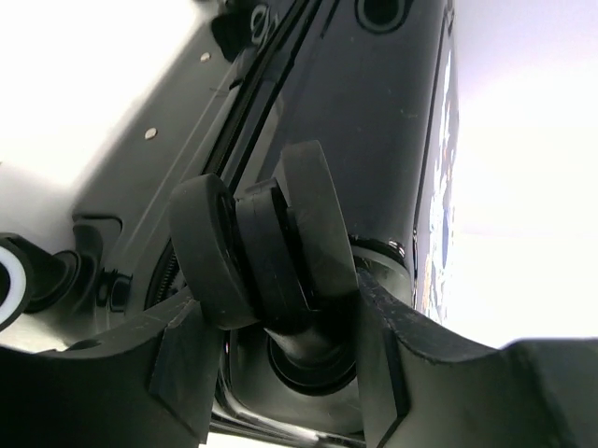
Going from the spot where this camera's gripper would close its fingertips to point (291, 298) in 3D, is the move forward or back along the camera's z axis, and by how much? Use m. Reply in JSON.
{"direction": "back", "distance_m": 0.049}

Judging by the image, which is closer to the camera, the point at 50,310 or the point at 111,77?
the point at 50,310

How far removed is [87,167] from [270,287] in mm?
215

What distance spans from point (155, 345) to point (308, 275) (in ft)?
0.150

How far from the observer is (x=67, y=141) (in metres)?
0.240

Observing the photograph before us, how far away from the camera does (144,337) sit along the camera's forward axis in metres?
0.073

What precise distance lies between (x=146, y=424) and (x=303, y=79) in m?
0.195

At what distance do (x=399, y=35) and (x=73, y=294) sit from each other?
236 millimetres

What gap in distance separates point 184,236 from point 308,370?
0.072 metres

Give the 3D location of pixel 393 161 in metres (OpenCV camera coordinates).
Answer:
(0.044, -0.032, 0.172)

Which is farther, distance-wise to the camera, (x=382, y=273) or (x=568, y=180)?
(x=568, y=180)

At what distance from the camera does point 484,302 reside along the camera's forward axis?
35.07 inches

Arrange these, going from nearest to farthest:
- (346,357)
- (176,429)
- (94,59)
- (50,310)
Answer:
1. (176,429)
2. (346,357)
3. (50,310)
4. (94,59)

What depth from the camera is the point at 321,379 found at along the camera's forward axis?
13.4cm

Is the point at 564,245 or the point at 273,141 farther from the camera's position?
the point at 564,245

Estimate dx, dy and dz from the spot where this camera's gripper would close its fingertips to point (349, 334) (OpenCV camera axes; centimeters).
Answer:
(2.2, 2.1, -2.5)

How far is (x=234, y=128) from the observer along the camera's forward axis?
8.34 inches

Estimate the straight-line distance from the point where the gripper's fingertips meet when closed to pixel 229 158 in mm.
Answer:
81

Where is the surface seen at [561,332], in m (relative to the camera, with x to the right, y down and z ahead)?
(0.584, 0.238, 0.803)

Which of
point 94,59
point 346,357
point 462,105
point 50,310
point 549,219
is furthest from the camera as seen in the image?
point 549,219

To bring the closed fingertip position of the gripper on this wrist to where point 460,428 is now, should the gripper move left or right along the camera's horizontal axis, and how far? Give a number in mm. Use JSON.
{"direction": "right", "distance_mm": 26}

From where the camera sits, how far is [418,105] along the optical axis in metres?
0.192

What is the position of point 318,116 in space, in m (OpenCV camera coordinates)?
(0.008, -0.060, 0.194)

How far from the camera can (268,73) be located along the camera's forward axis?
225 mm

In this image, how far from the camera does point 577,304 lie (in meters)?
0.808

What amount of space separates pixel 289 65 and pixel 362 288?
16.8cm

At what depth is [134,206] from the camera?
0.671 ft
